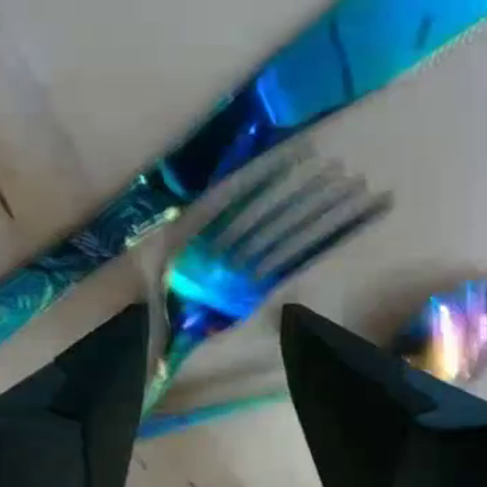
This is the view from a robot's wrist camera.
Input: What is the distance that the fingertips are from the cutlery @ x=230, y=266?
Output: Estimated at 0.017 meters.
